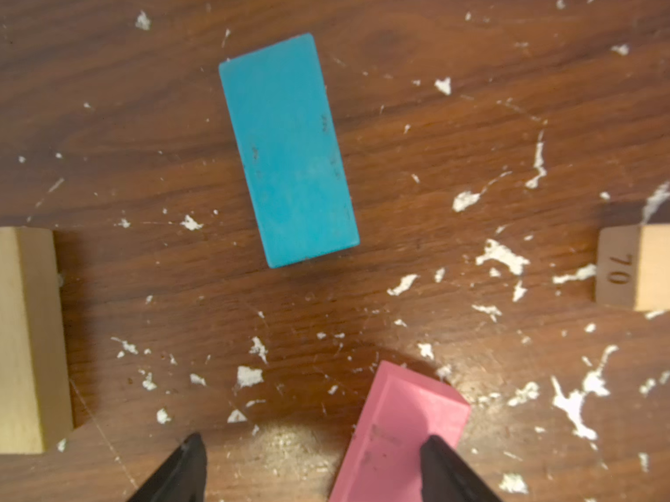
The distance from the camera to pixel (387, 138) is 10.5 centimetres.
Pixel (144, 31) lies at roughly 9.9 centimetres from the camera.
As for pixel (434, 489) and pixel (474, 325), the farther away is pixel (474, 325).
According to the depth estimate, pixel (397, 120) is 10.5 centimetres from the camera.
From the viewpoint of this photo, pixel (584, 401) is 11.4 centimetres away.
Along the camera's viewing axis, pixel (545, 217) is 11.0 centimetres out.
